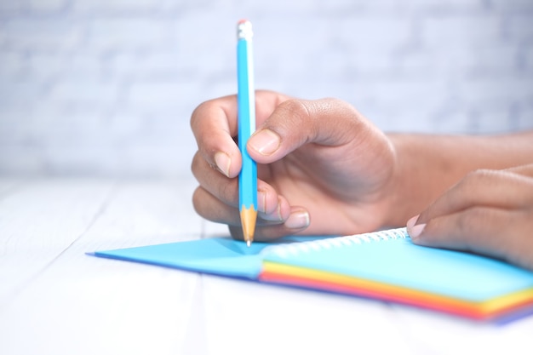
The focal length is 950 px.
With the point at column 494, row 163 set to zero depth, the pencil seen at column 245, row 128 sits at -5.1 in.
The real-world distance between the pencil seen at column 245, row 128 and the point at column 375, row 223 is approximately 5.2 in.
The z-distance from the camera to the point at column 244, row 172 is 18.5 in.
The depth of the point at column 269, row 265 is 15.5 in.
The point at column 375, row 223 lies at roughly 22.6 in from the camera.
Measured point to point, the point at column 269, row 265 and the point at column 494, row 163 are 10.4 in apart.
